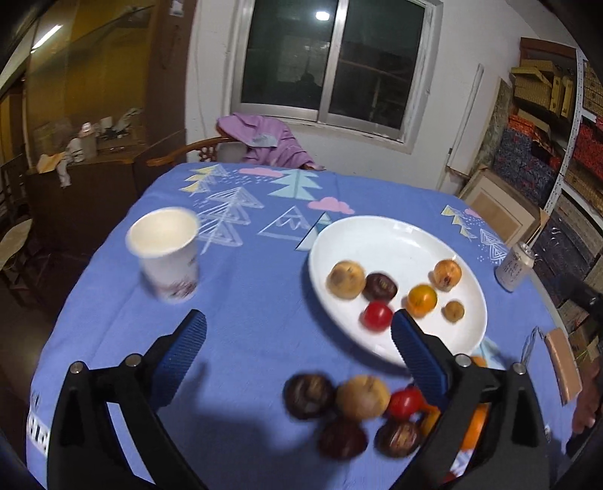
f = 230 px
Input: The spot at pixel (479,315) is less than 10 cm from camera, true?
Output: No.
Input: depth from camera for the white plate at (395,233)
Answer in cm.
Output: 35.6 cm.
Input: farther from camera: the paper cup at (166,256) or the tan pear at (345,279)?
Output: The tan pear.
